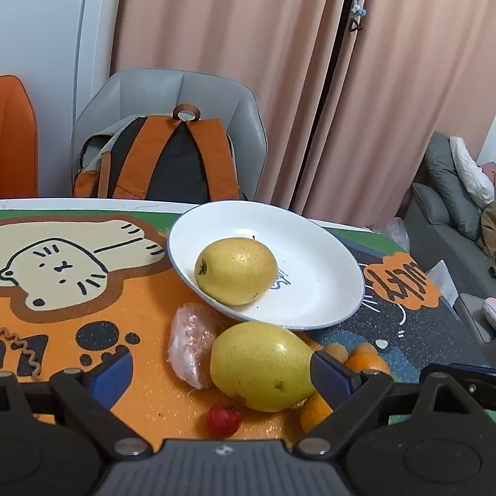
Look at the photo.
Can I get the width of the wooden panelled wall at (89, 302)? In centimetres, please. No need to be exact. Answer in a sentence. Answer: I don't see the wooden panelled wall anywhere in the frame.
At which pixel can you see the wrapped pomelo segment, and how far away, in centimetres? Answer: (190, 345), 23 cm
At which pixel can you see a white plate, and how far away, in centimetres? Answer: (323, 290), 33 cm
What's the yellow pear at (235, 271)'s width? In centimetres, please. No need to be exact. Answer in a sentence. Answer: Measured across, the yellow pear at (235, 271) comes to 7 cm.
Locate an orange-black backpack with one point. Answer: (163, 163)
